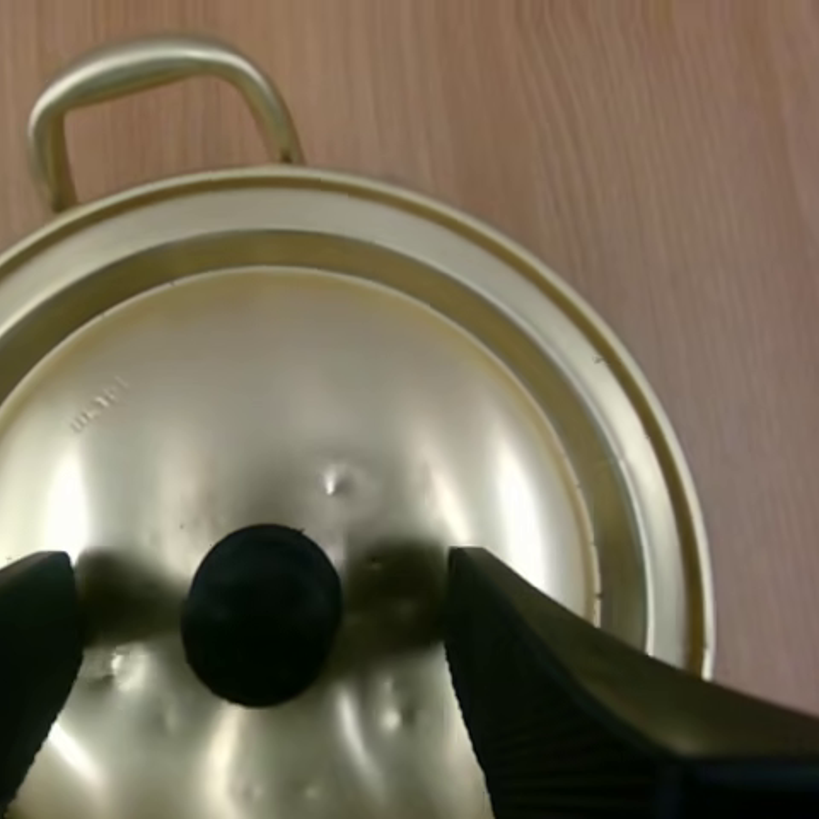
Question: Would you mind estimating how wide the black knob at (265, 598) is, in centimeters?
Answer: 2.7 cm.

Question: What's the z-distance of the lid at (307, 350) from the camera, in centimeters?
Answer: 13.6 cm.

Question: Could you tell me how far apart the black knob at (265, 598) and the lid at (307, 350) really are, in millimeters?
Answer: 50 mm.

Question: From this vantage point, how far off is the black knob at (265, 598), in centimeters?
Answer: 11.6 cm.

